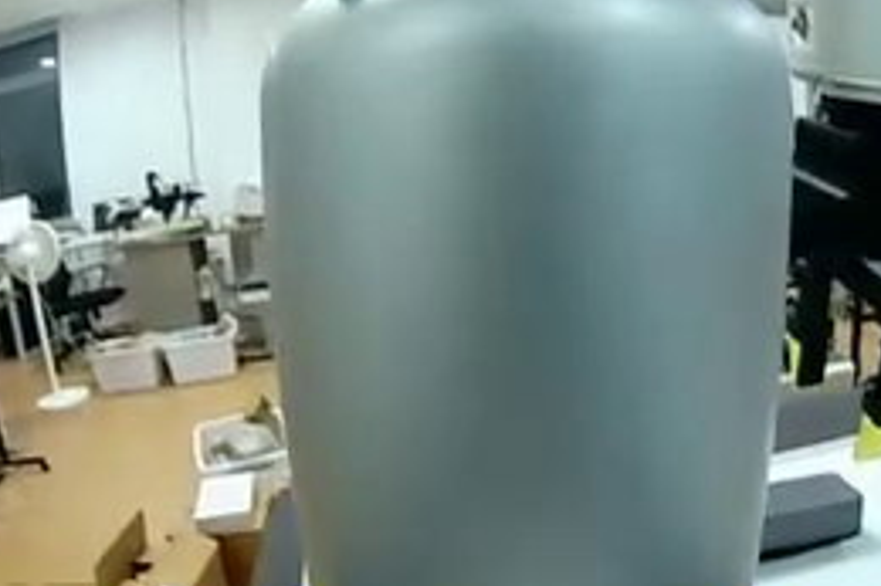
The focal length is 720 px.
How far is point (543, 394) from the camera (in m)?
0.06
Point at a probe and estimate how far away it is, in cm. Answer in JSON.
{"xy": [526, 536], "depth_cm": 6.7}
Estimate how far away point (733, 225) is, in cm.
6.6
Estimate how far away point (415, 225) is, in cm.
6.1
